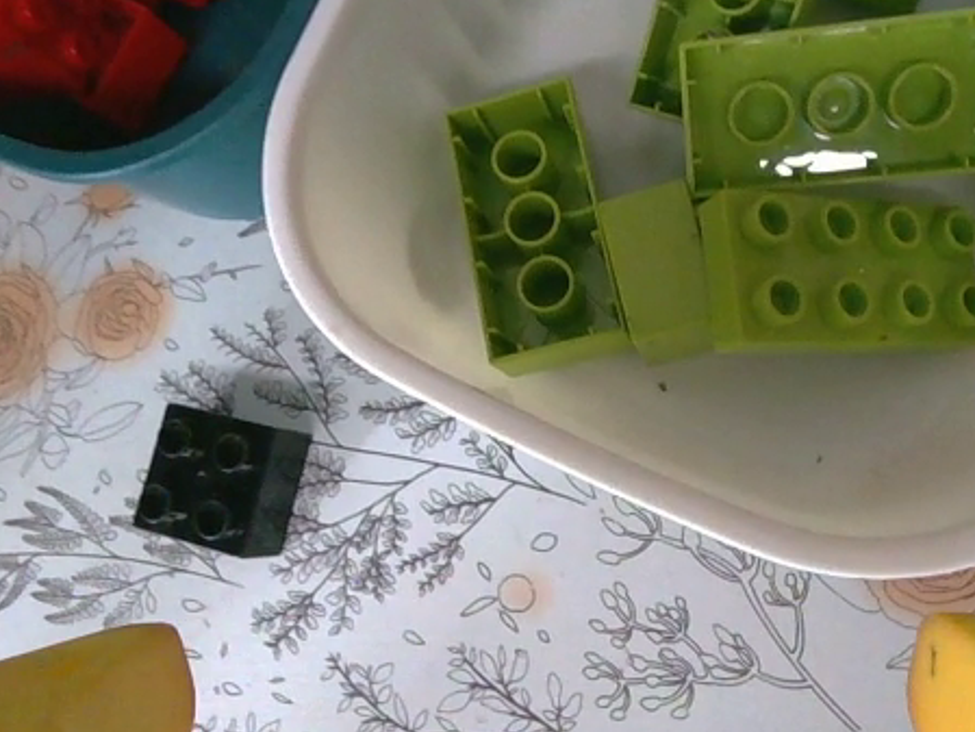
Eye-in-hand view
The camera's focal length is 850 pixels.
### how far is the green brick located at 884,96 in front of gripper along the direction its pointing
10.7cm ahead.

### how far is the translucent lime-green lego located at 811,274 in front of gripper along the direction its pointing
8.8cm ahead.

### Determine, in the wrist camera frame, whether the TCP must shift up or down to point straight at the translucent lime-green lego located at 811,274.
Up, in the image.

### Tell me the up/down offset of the green brick located at 884,96 relative to the end effector's line of sight in the wrist image.
A correction of 4.4cm up.

### Left or right: where is the green brick located at 884,96 relative to the jaws?
Right, as far as I can tell.

### How far should you strafe to line up with the translucent lime-green lego located at 811,274?
Around 5.3cm to the right.

